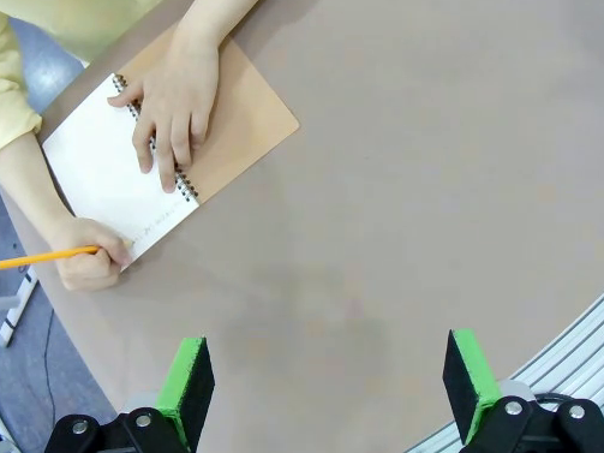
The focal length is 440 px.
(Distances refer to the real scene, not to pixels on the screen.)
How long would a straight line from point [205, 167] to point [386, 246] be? 20.9 cm
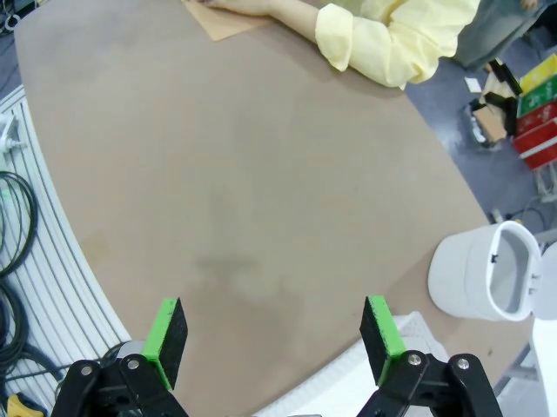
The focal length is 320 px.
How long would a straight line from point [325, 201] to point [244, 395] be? 30.0 cm
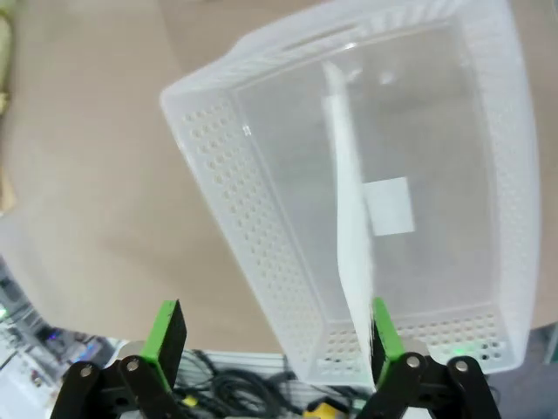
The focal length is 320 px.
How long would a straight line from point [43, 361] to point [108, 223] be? 244.8 cm
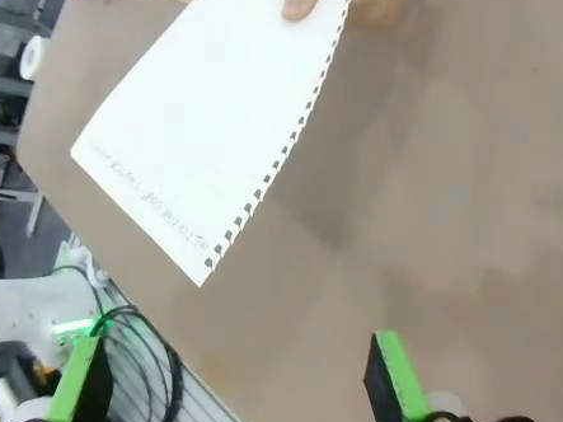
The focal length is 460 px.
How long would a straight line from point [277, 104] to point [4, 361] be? 105.6 cm
